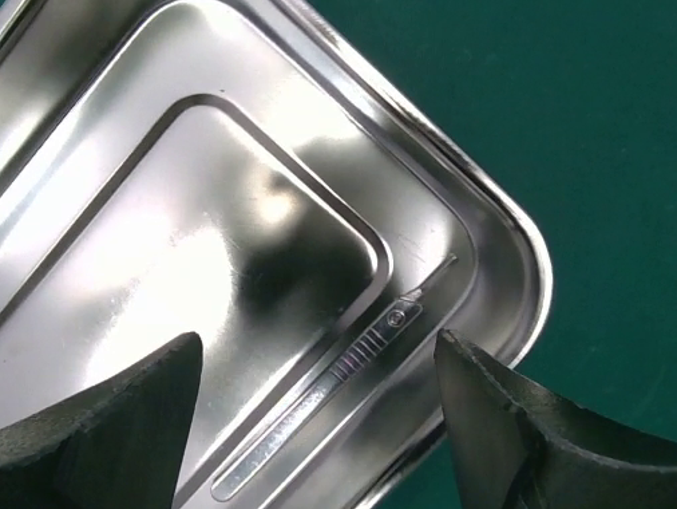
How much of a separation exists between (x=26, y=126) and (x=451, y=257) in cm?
14.8

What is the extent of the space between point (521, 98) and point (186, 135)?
11.2cm

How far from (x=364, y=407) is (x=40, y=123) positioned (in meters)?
0.147

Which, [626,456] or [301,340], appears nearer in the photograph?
[626,456]

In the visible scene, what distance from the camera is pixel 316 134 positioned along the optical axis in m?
0.173

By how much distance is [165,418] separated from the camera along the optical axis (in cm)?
11.7

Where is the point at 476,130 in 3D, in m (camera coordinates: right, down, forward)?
(0.046, -0.041, 0.173)

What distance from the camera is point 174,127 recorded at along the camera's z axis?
0.174 meters

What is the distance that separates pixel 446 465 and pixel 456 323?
0.056 metres

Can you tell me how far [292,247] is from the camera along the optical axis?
0.180 metres

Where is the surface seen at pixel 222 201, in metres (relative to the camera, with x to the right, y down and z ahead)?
(-0.039, -0.018, 0.178)

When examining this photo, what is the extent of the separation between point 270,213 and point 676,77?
0.143 metres

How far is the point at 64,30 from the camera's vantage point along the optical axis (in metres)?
0.161

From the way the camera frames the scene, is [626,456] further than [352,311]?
No

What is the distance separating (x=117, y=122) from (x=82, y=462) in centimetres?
12.5

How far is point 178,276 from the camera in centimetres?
18.2

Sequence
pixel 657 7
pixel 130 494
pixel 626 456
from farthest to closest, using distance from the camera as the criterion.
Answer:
pixel 657 7, pixel 130 494, pixel 626 456

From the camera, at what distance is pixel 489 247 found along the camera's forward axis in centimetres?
17.3

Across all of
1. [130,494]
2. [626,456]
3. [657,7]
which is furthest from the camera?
[657,7]

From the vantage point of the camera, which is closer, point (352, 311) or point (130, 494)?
point (130, 494)

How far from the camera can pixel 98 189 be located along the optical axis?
6.98 inches

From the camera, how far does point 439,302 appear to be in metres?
0.182

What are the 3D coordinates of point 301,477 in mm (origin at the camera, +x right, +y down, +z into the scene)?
(-14, 82, 193)
